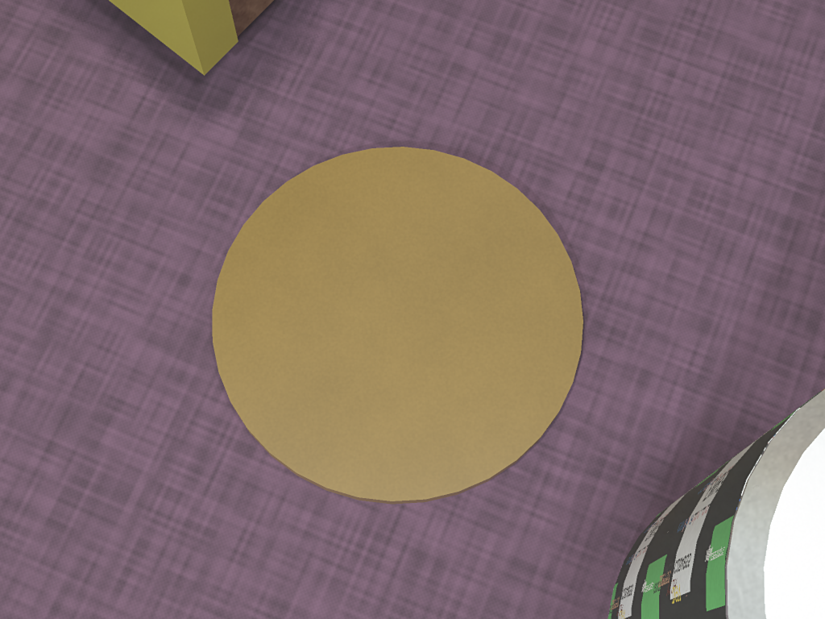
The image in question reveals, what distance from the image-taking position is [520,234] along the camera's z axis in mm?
296

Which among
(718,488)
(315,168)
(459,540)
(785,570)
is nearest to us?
(785,570)

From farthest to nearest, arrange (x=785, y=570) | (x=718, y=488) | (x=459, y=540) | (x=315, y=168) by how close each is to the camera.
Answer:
(x=315, y=168)
(x=459, y=540)
(x=718, y=488)
(x=785, y=570)

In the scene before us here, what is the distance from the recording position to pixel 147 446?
0.28 metres

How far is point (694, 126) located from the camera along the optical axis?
310 millimetres

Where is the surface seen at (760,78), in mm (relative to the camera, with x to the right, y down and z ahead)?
(88, -58, 314)

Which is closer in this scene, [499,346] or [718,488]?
[718,488]

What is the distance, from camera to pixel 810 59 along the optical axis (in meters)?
0.32

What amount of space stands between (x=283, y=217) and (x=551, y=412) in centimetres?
7.8

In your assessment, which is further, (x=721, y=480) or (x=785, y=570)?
(x=721, y=480)

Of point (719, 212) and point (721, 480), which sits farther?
point (719, 212)

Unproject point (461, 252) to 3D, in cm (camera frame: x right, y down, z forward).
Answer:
(1.2, -1.3, 29.5)

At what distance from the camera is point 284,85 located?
0.31 m

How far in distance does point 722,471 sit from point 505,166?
117 millimetres

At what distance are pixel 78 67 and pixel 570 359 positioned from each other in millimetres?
143

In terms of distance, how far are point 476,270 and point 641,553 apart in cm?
7.9

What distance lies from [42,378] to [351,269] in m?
0.08

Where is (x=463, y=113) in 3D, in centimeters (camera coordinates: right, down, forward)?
(1.3, -4.9, 31.0)

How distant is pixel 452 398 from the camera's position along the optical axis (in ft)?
0.93

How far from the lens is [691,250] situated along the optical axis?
0.30 metres

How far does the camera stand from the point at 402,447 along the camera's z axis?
280mm

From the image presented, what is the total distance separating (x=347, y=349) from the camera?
287 millimetres

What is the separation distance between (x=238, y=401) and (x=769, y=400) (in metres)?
0.12
